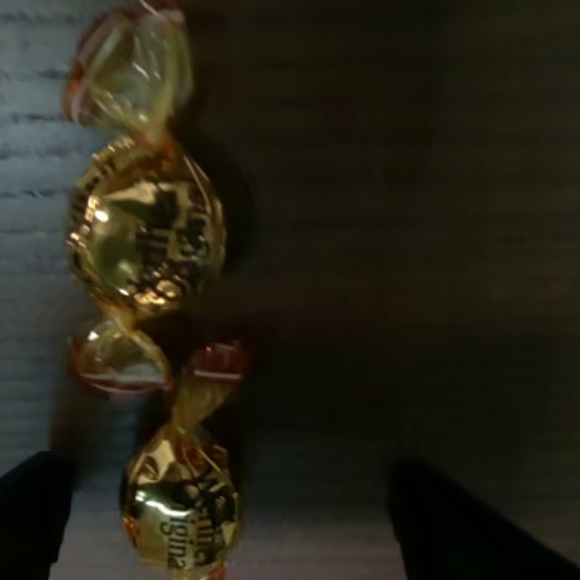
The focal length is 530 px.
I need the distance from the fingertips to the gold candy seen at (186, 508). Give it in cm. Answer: approx. 1.7 cm
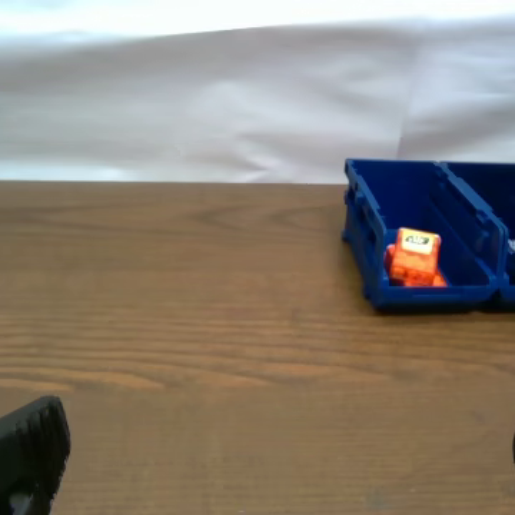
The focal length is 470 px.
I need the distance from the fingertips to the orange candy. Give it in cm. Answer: approx. 31.4 cm
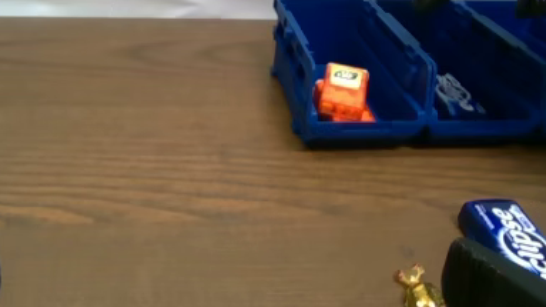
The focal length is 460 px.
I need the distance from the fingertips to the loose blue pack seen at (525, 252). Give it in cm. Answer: approx. 27.4 cm
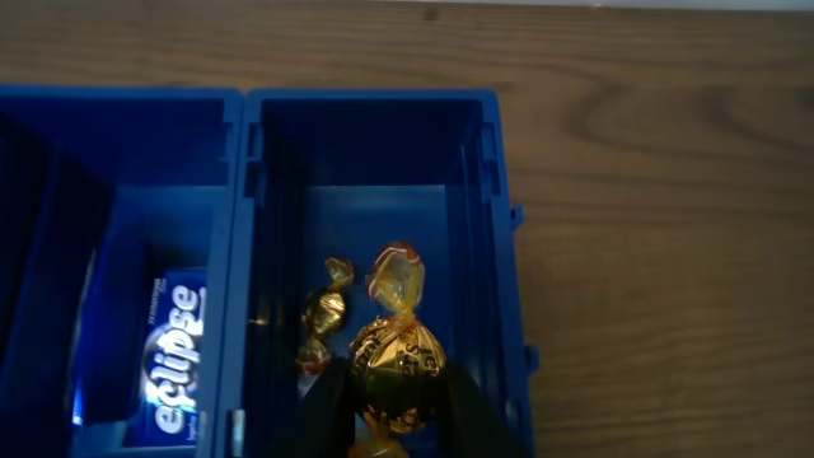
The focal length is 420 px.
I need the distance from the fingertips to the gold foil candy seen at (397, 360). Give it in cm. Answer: approx. 1.5 cm
